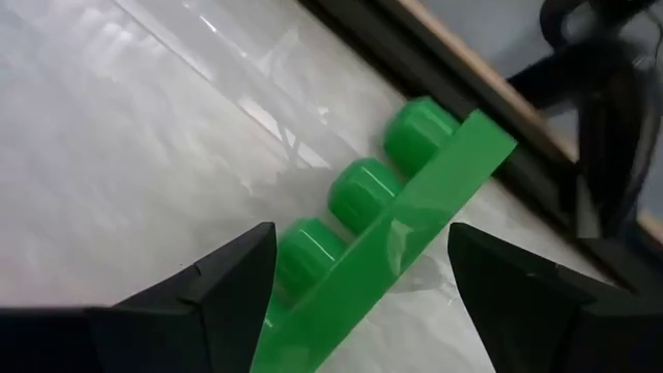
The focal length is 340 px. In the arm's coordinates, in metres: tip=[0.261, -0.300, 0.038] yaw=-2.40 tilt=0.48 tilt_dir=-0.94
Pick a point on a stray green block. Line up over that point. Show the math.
Stray green block: pixel (337, 276)
Going straight down, the gripper lands at: (359, 242)
Gap right in the picture ≈ -0.008 m
Gap up in the picture ≈ -0.012 m
Picture right, in the arm's axes = (cos(yaw), sin(yaw)) = (cos(-2.40), sin(-2.40)) = (-0.737, -0.675)
Picture up, in the arm's axes = (-sin(yaw), cos(yaw)) = (0.675, -0.737)
Move = gap right × picture right + gap up × picture up = -0.008 × (-0.737, -0.675) + (-0.012) × (0.675, -0.737) = (-0.002, 0.014) m
Goal = tip + move = (0.261, -0.300) + (-0.002, 0.014) = (0.259, -0.286) m
Length of the move = √((-0.002)² + 0.014²) = 0.014 m
Already lined up (within 0.02 m)? 0.014 < 0.02, so yes
